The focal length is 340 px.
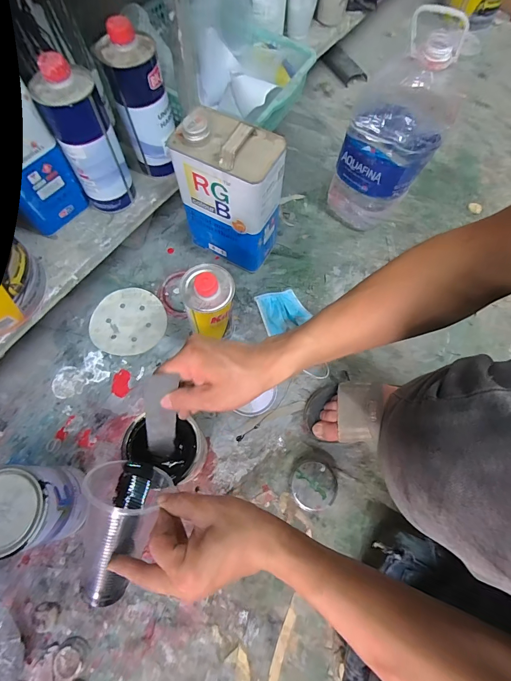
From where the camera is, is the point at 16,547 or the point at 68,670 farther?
the point at 68,670

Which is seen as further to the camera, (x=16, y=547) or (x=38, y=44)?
(x=38, y=44)

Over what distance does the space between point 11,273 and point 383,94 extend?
0.647 m

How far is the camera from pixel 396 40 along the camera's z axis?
1021mm

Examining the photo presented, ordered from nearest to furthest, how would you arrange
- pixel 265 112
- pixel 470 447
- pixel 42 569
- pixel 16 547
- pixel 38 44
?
1. pixel 470 447
2. pixel 16 547
3. pixel 38 44
4. pixel 42 569
5. pixel 265 112

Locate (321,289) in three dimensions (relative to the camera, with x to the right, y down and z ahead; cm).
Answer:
(14.0, -10.7, 71.6)

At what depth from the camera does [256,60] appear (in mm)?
665

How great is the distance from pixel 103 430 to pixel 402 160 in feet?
2.336

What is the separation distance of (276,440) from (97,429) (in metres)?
0.316

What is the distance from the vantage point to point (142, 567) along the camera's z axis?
31.6cm

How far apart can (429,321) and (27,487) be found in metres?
0.518

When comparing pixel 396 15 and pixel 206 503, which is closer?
pixel 206 503

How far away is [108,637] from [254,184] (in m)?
0.700

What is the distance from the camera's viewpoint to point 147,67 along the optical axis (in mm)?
482

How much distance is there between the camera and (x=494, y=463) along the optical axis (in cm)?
16.1

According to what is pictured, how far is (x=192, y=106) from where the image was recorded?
22.12 inches

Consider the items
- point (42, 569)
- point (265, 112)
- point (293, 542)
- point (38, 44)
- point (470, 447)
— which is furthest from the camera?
point (265, 112)

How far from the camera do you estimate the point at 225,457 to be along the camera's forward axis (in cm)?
58.9

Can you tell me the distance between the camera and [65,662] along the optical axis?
47.7 centimetres

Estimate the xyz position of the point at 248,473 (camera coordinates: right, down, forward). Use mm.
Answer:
(-12, 227, 579)

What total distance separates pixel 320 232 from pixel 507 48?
945 millimetres

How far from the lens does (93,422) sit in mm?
599

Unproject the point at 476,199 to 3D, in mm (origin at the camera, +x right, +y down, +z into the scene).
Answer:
(530, -336, 811)
